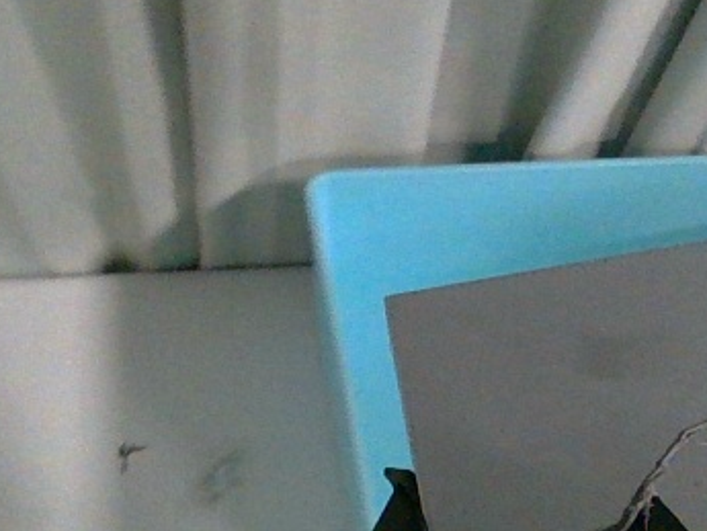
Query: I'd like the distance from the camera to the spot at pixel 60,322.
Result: ~440 mm
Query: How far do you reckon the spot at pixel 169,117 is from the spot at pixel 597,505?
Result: ~318 mm
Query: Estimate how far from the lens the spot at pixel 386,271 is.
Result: ~431 mm
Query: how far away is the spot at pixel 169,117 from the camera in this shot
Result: ~371 mm
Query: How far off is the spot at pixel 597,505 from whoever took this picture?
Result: ~85 mm
